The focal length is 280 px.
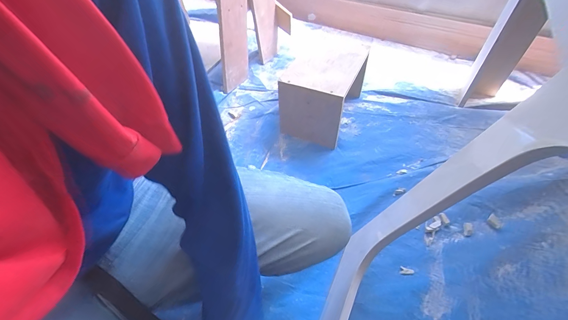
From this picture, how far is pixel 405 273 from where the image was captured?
64.1 centimetres

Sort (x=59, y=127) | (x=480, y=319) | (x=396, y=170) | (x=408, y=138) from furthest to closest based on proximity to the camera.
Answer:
(x=408, y=138), (x=396, y=170), (x=480, y=319), (x=59, y=127)

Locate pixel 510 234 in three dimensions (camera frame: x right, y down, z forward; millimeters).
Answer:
(581, 190, 707)

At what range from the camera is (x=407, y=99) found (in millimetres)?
1073

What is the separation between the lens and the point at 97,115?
17.4cm

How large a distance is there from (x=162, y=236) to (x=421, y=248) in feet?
1.968

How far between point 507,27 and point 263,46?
85.9cm

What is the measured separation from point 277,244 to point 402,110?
0.822 metres

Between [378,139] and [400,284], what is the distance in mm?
471

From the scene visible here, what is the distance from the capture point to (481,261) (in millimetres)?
658

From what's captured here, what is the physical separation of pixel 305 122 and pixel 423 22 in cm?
91.2

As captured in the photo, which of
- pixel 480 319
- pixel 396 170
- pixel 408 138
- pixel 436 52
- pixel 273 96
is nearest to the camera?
pixel 480 319

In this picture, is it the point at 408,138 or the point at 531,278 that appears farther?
the point at 408,138

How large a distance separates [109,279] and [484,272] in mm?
752

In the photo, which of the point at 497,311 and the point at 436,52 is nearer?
the point at 497,311

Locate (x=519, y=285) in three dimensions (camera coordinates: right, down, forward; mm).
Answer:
(532, 284, 625)

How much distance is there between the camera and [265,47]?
118.2 centimetres

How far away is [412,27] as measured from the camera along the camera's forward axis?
4.489 feet

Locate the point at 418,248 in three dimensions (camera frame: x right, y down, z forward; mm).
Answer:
(333, 218, 686)

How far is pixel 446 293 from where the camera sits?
0.610 metres

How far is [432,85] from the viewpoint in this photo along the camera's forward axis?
55.75 inches

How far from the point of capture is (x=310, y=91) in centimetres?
78.0

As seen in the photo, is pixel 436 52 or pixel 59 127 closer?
pixel 59 127
